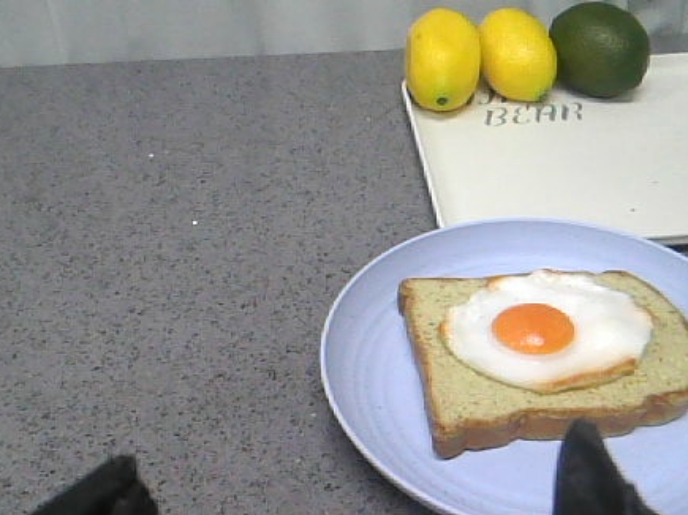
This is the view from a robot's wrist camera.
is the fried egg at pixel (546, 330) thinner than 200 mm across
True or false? True.
